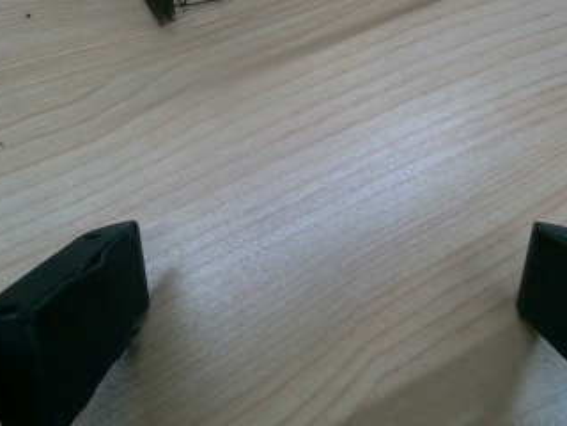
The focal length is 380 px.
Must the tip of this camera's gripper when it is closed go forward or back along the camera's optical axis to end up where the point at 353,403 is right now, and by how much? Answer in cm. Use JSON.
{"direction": "back", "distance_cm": 2.5}

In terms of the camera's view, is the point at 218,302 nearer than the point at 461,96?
Yes

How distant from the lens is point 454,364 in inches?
3.55

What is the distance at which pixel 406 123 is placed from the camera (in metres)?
0.12

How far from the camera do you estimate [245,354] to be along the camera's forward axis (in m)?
0.09

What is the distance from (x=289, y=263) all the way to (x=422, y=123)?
63 millimetres

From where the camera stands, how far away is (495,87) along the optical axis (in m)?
0.13

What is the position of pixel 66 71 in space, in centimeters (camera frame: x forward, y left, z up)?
(13.3, 7.5, 4.9)

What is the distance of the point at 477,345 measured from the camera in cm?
9.2

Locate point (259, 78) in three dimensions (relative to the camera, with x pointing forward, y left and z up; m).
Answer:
(0.130, 0.008, 0.046)

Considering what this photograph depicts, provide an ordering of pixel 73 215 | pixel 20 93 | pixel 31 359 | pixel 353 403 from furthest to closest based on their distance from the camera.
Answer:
pixel 20 93, pixel 73 215, pixel 353 403, pixel 31 359

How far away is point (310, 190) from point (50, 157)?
80 millimetres

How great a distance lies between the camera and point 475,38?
0.453ft

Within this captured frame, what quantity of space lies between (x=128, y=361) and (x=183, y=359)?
0.043 ft

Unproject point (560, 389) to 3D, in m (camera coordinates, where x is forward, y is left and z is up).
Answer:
(0.088, -0.065, -0.041)

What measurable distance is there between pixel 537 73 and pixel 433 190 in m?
0.06

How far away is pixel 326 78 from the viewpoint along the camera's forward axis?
130mm

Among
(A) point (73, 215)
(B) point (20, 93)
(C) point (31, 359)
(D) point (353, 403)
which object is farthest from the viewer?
(B) point (20, 93)

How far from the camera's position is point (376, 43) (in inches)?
5.40

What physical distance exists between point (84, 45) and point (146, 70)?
0.03 meters

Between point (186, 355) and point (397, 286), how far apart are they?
0.06 m

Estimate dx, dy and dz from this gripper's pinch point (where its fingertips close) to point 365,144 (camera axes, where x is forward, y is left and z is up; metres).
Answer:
(0.006, -0.013, 0.027)

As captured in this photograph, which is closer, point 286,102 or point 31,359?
point 31,359

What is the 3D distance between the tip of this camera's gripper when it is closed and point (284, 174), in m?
0.02

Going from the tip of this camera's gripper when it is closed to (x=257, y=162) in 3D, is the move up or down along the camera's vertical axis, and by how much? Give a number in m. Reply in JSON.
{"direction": "up", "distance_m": 0.022}

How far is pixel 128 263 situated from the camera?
0.258ft

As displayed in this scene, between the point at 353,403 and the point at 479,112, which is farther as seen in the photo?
the point at 479,112
